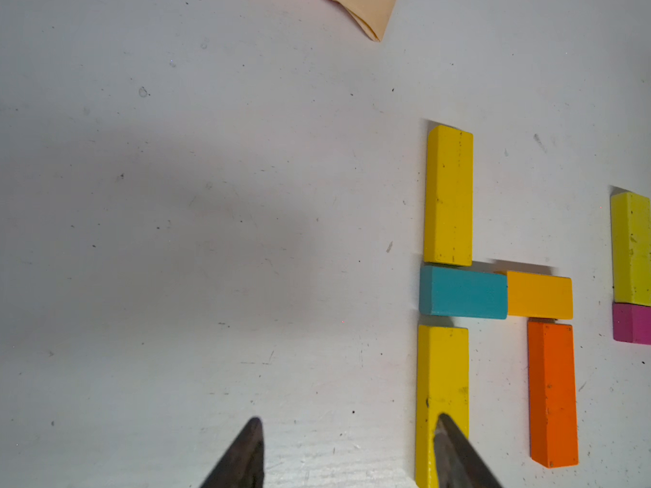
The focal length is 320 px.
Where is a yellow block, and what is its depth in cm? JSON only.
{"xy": [442, 391], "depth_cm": 19.9}
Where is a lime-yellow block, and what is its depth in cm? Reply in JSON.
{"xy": [632, 219], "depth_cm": 27.6}
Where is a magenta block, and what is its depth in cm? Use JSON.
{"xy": [644, 325], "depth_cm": 26.1}
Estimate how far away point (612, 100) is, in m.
0.311
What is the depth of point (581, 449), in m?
0.244
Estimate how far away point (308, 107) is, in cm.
21.3
